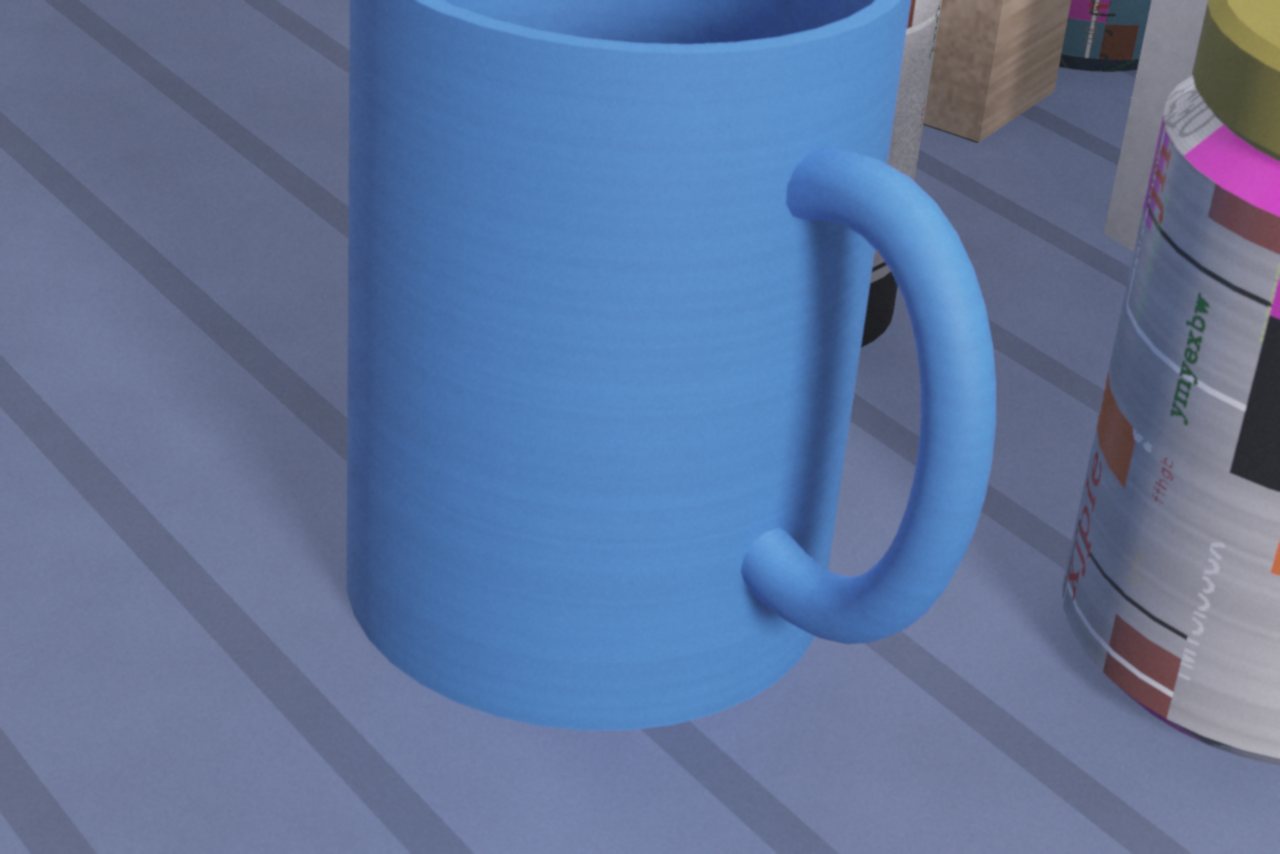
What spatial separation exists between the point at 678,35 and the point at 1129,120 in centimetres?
16.0

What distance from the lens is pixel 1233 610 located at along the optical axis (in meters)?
0.337

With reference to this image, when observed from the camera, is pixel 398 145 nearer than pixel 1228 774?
Yes

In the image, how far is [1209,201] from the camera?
318mm

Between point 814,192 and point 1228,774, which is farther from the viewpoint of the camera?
point 1228,774

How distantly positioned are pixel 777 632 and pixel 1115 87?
274mm

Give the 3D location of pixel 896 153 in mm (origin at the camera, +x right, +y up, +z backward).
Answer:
(49, 53, -436)

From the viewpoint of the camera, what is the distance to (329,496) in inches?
15.68

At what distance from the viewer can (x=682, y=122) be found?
29.6 cm

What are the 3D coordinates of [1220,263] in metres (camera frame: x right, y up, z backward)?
(0.082, 0.023, -0.318)

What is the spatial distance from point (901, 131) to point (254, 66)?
190mm

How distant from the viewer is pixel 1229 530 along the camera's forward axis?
332mm

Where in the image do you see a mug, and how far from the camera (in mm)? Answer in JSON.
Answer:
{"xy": [636, 347], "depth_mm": 313}

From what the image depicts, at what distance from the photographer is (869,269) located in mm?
340

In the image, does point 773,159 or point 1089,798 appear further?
point 1089,798

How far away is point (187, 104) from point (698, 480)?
0.248m

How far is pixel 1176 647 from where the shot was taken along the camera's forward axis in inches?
13.64

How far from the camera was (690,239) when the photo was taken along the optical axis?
30.5 cm
